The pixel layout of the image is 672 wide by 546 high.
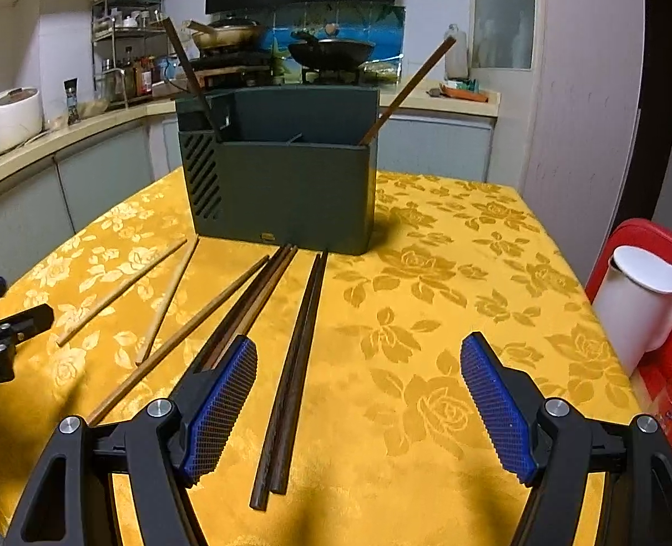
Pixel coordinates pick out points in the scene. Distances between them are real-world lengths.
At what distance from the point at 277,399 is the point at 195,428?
0.14 meters

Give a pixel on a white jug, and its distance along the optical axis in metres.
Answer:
(640, 301), 0.344 metres

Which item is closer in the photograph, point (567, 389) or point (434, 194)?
point (567, 389)

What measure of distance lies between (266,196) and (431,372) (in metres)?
0.23

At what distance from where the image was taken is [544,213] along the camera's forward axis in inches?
29.05

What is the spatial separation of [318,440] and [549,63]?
816 millimetres

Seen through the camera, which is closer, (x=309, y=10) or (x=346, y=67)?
(x=346, y=67)

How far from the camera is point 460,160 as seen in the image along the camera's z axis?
0.97 metres

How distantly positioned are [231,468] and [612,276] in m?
0.54

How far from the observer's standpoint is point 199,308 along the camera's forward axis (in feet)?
0.92

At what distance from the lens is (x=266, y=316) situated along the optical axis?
0.905ft

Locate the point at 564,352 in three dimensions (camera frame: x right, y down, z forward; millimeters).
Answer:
(184, 67, 227)

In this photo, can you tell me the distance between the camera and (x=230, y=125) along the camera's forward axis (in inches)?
13.10

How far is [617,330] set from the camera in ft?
1.27

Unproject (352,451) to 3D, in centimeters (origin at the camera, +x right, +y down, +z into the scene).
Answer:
(0.8, 10.3, 17.7)

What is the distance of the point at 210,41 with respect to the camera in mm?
1007

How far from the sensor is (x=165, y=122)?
40.65 inches

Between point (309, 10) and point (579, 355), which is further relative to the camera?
point (309, 10)
